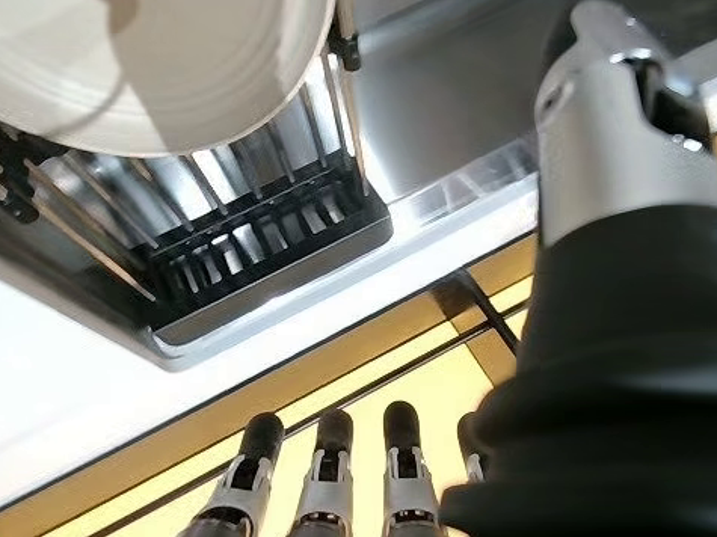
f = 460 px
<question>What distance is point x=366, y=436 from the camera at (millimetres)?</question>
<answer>It's roughly 425mm from the lens.</answer>
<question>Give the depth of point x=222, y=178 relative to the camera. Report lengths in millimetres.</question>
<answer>Somewhere near 358mm.</answer>
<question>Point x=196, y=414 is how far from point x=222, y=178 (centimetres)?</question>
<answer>They're about 23.7cm apart.</answer>
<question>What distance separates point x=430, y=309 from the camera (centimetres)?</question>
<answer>Roughly 46.1cm from the viewpoint.</answer>
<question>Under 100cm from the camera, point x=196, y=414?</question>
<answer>yes</answer>
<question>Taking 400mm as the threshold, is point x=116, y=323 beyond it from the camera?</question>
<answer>no</answer>
